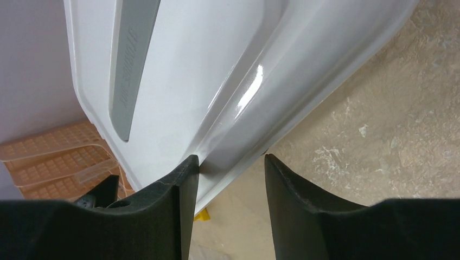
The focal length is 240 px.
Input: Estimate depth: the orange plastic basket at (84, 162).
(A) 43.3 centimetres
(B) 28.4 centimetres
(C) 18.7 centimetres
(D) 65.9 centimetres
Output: (D)
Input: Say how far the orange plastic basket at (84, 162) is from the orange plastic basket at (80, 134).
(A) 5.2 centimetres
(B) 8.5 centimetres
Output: (B)
